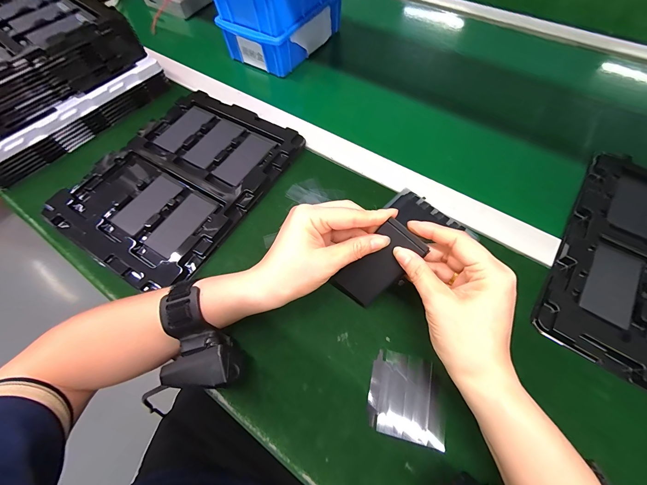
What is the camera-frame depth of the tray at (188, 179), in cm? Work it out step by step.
Opposite edges: (239, 106), (98, 261)
True size across the view ≈ 27.7 cm
Apparent size = √((239 − 98)² + (261 − 106)²) = 210 px
Focal length ≈ 290 px
Depth = focal length × true size ÷ apparent size = 290 × 27.7 ÷ 210 = 38.3 cm
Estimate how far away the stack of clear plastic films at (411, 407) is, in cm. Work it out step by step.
Opposite edges: (380, 349), (443, 452)
True size across the view ≈ 10.9 cm
Apparent size = √((443 − 380)² + (452 − 349)²) = 121 px
Depth = focal length × true size ÷ apparent size = 290 × 10.9 ÷ 121 = 26.1 cm
